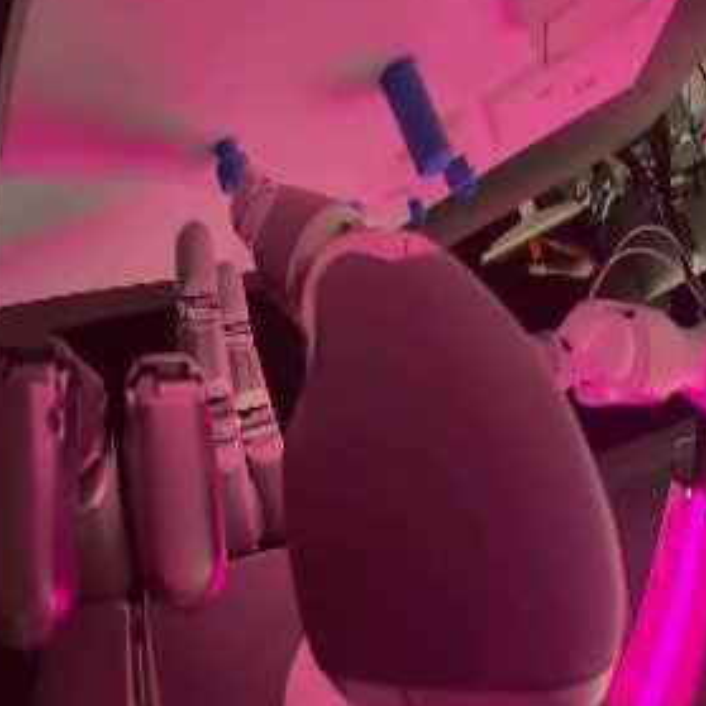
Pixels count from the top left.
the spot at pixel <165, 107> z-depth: 3.5 inches
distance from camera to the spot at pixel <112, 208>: 4.7 inches
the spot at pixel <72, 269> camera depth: 5.6 inches
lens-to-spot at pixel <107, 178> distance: 4.0 inches
